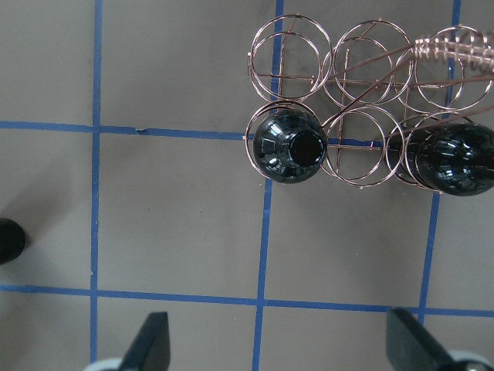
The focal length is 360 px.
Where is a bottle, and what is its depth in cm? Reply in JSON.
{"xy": [289, 138], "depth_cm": 25.5}
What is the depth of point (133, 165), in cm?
50.2
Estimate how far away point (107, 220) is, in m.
0.512
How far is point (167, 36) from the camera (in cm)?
48.1
